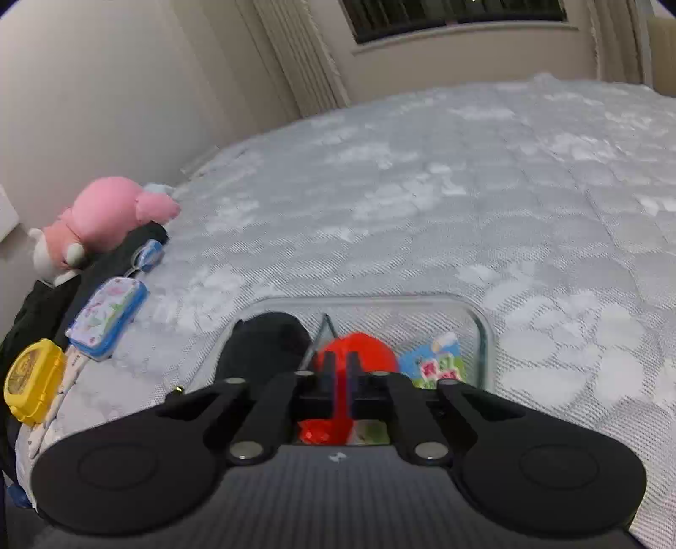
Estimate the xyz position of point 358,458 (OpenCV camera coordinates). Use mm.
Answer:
(4, 34, 55)

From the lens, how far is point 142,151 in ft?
3.203

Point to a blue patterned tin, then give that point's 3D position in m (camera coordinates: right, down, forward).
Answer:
(110, 316), at (-0.343, 0.047, 0.383)

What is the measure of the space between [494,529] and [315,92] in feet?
6.881

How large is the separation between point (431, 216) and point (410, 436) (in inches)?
12.24

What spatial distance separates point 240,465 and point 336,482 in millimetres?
19

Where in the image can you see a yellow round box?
(31,380)

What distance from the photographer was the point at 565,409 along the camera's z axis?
143 mm

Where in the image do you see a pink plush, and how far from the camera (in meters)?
(110, 215), 0.641 meters

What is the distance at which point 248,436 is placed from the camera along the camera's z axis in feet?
0.199

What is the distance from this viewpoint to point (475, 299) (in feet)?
0.761

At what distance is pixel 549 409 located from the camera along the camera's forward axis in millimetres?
149

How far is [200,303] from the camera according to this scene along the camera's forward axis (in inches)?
14.43

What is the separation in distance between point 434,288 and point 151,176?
1199mm

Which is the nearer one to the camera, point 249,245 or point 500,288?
point 500,288

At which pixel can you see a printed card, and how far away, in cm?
(439,359), 17.9 cm

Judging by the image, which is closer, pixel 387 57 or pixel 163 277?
pixel 163 277

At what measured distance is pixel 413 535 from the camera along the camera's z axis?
0.118ft

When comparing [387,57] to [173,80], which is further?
[387,57]

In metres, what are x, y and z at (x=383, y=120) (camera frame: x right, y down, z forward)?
(0.118, -0.423, 0.721)

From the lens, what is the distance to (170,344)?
329 mm
